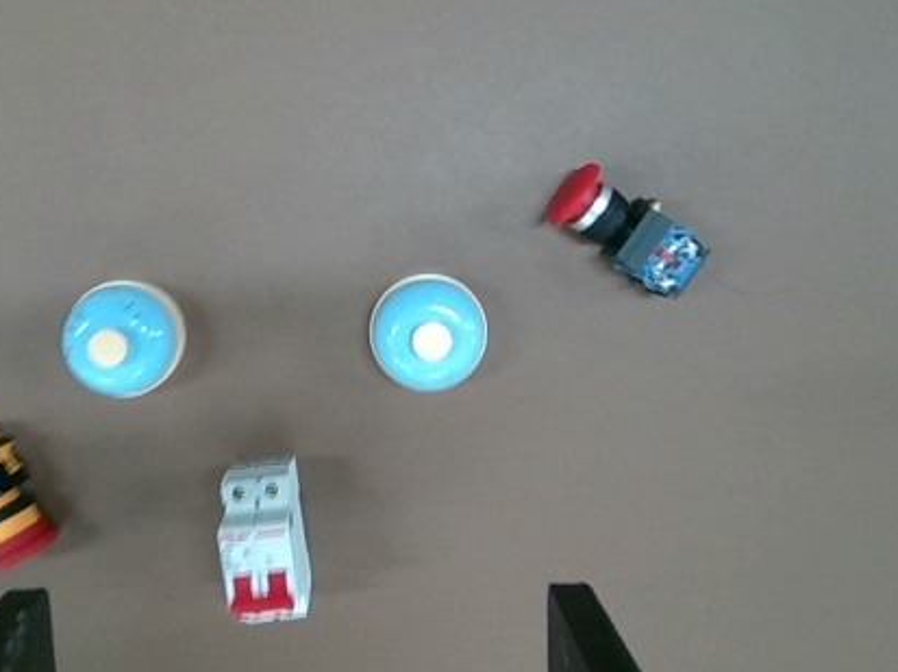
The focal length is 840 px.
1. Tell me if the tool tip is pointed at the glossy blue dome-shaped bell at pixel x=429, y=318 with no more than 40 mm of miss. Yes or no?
No.
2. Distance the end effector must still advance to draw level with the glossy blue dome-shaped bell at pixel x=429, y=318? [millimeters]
The forward distance from the fingertips along the approach axis to the glossy blue dome-shaped bell at pixel x=429, y=318 is 269 mm.
